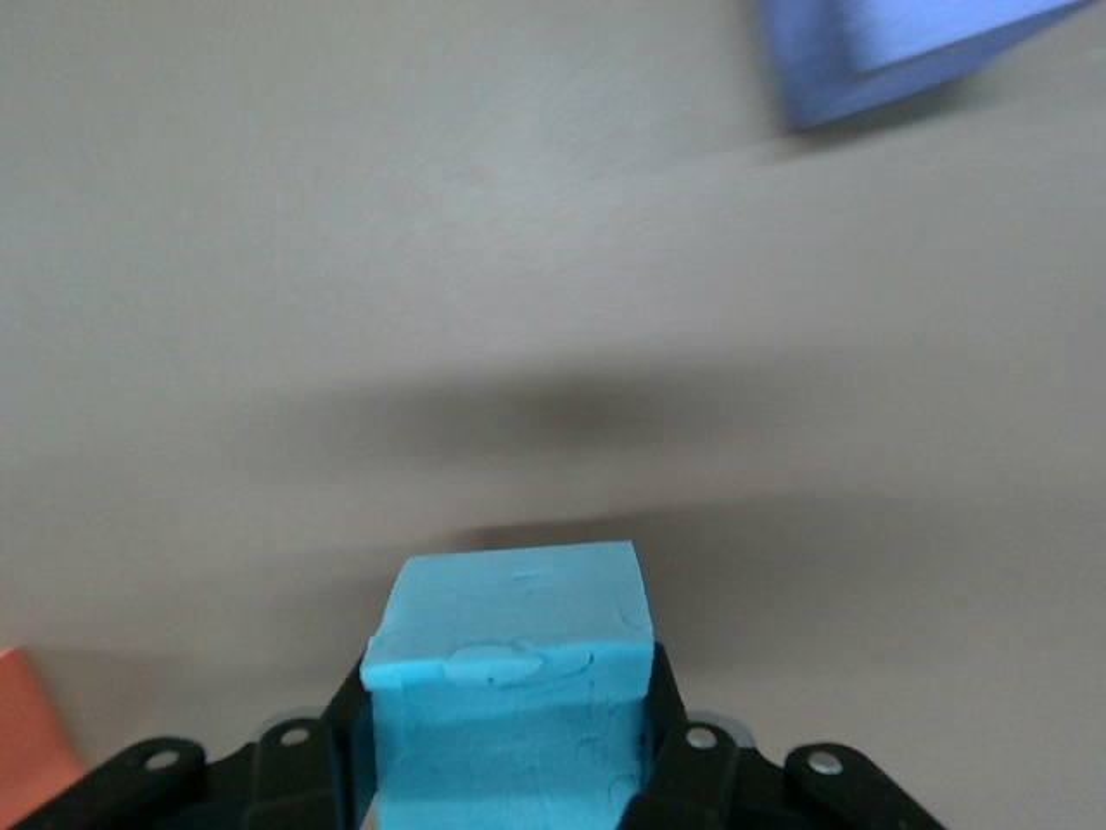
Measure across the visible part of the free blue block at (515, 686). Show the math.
True size ≈ 5.5 cm
Opposite edges: (365, 686), (647, 686)
Size in pixels = 647 − 365 = 282 px
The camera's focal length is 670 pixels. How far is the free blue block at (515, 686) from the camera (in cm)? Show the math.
Distance from the camera = focal length × true size ÷ size in pixels = 670 × 5.5 ÷ 282 = 13.1 cm
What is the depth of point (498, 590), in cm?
16.0
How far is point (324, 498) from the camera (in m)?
0.231
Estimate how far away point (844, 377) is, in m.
0.224
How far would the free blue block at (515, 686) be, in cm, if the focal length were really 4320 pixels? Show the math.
Distance from the camera = focal length × true size ÷ size in pixels = 4320 × 5.5 ÷ 282 = 84.3 cm
